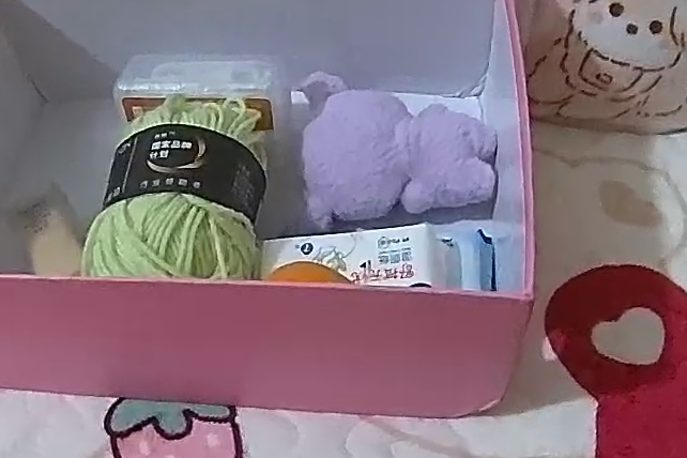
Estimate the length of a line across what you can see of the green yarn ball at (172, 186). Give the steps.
Physical size: about 7.3 cm
Edges: (107, 184), (265, 189)
Size in pixels = sqrt((265 - 107)^2 + (189 - 184)^2) = 158 px
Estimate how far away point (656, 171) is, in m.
0.41
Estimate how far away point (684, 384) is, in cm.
33.9
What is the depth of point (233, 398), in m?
0.36
